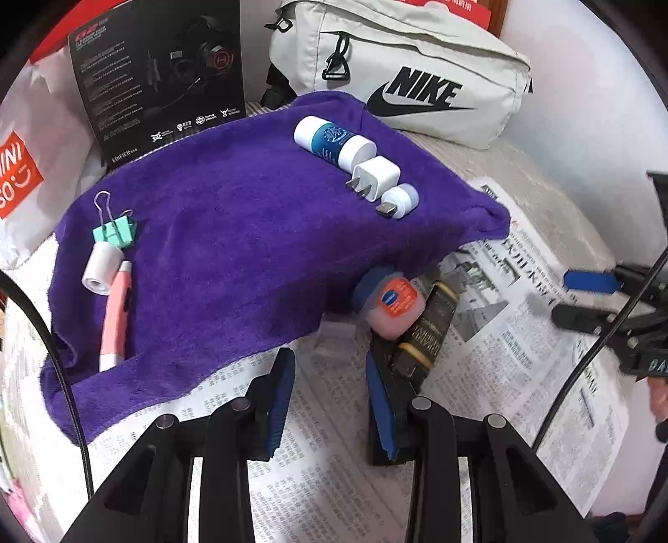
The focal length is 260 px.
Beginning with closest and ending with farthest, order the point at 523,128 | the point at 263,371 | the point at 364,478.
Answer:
the point at 364,478
the point at 263,371
the point at 523,128

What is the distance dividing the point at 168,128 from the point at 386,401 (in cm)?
37.3

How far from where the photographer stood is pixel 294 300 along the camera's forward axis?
0.385 ft

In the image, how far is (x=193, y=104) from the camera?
0.228 m

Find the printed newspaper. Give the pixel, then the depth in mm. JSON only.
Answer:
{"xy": [334, 480], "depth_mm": 107}

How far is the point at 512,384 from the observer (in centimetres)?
13.3

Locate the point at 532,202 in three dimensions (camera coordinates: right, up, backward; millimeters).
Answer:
(269, 117, -247)

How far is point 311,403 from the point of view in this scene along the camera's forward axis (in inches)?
5.07

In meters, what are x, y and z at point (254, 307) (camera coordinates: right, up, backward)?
(-0.034, -0.008, -0.113)

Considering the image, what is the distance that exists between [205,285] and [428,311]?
140mm

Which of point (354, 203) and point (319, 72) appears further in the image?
point (319, 72)

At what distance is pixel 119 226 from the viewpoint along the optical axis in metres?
0.153

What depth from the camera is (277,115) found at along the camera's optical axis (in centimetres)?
21.9

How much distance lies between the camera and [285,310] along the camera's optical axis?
0.389 feet

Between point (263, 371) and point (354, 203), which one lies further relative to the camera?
point (354, 203)

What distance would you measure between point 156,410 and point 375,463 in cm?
12.8

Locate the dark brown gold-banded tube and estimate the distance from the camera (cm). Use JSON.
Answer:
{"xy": [421, 338], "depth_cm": 13.1}

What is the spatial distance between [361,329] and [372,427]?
58mm

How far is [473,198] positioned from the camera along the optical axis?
0.545ft
